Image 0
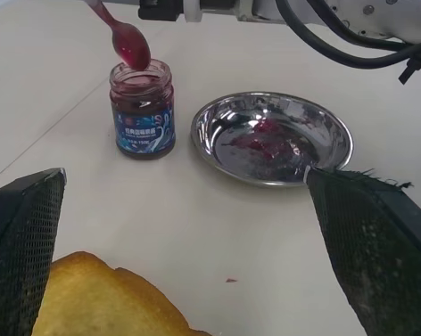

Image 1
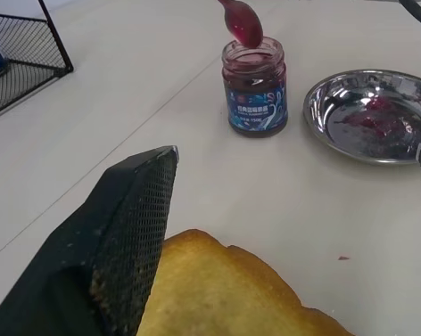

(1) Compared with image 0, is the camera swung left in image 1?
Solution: yes
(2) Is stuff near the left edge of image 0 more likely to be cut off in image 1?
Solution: no
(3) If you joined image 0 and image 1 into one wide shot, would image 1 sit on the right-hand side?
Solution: no
